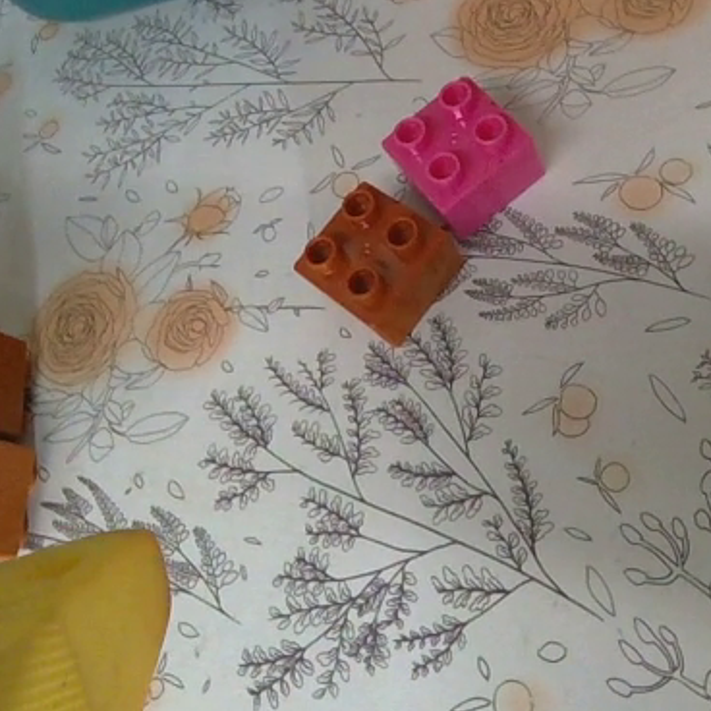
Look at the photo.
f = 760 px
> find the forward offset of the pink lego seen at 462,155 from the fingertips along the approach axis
12.9 centimetres.
